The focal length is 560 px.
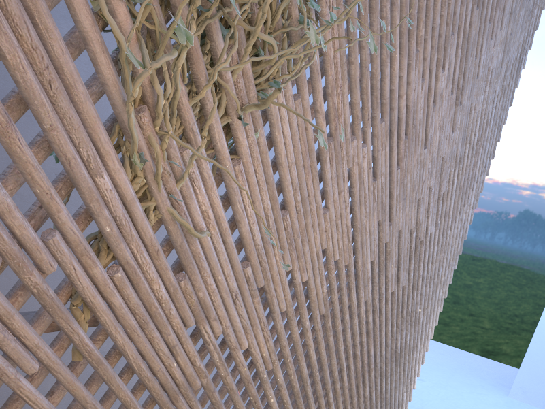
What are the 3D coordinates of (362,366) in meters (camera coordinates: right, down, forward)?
(0.51, 0.85, 3.10)

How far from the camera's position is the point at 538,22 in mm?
4516

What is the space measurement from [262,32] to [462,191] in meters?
2.77

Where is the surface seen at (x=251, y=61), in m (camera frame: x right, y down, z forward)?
(-0.05, -0.31, 1.58)

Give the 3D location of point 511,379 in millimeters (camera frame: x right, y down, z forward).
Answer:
(4185, 2822, 9473)

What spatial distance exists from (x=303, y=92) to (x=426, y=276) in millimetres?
2330

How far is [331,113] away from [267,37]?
56cm

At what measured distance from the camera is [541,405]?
7.93 metres

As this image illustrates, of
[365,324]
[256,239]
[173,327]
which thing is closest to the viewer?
[173,327]

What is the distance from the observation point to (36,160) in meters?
1.05

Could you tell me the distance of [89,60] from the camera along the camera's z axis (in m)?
2.88

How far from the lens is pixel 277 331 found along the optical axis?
2014mm

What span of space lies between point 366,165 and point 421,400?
5.58 meters

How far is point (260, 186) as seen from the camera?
1.71 meters

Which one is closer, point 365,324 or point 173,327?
point 173,327

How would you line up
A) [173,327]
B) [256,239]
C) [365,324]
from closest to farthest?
1. [173,327]
2. [256,239]
3. [365,324]

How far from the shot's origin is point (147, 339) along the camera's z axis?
53.4 inches

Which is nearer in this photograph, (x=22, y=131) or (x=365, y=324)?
(x=22, y=131)

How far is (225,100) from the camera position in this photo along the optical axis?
1.51m

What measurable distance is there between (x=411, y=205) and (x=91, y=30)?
219 centimetres

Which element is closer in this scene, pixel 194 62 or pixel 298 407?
pixel 194 62

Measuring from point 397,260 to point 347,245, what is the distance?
78cm

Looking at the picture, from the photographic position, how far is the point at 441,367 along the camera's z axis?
9.26 meters
